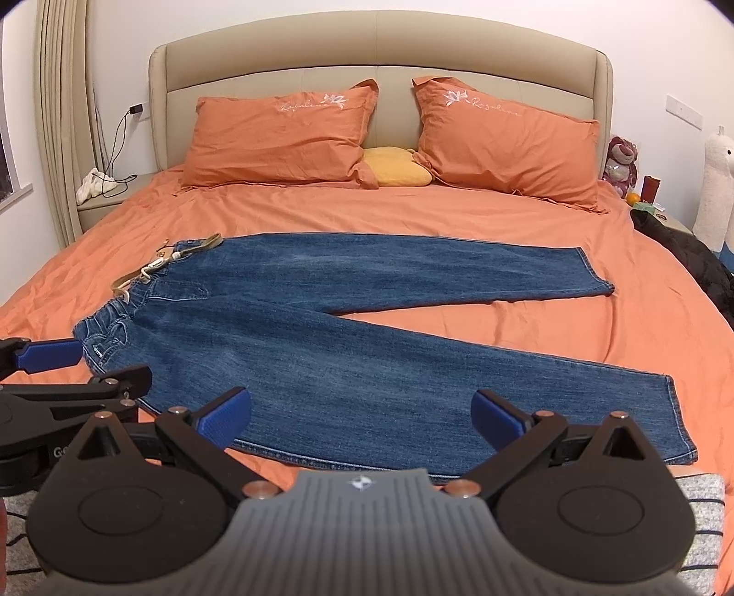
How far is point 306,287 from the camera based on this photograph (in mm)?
562

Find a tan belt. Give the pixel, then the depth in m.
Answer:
(202,246), 0.632 m

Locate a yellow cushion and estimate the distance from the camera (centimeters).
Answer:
(397, 168), 99.5 centimeters

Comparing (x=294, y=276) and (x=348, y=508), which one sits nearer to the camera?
(x=348, y=508)

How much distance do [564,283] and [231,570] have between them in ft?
2.273

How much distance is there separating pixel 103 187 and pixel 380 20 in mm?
1541

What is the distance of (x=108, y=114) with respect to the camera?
1244 millimetres

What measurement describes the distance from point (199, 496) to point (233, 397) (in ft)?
0.198

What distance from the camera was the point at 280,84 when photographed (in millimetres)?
1097

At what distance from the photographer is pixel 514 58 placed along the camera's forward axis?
95.3 cm

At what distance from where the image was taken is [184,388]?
15.06 inches

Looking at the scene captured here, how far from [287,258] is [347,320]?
0.217 metres

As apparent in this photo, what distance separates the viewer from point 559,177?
929 millimetres

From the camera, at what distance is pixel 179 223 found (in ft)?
2.643

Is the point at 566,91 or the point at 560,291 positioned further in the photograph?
the point at 566,91

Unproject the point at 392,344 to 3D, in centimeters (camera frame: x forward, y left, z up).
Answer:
(45.7, -3.3, -4.5)

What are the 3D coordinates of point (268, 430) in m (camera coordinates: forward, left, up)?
(0.357, 0.112, -0.135)

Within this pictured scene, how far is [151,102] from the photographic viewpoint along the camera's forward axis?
112.9 cm

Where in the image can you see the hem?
[679,422]

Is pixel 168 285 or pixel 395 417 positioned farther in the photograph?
pixel 168 285

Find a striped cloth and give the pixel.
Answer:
(702, 527)
